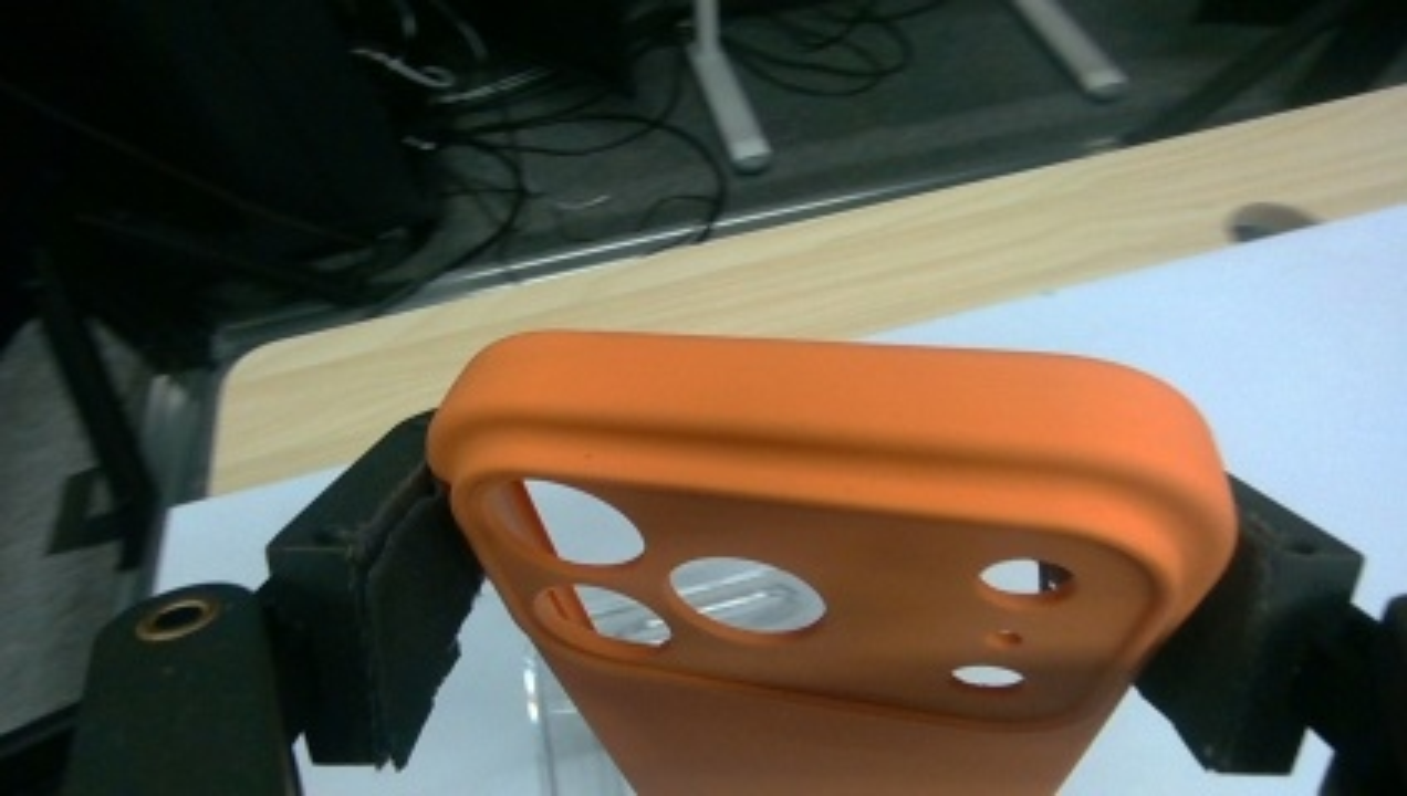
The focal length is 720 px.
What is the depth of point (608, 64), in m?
1.440
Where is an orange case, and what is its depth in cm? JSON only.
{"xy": [881, 469], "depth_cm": 5.9}
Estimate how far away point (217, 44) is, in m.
0.947
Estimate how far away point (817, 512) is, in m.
0.061
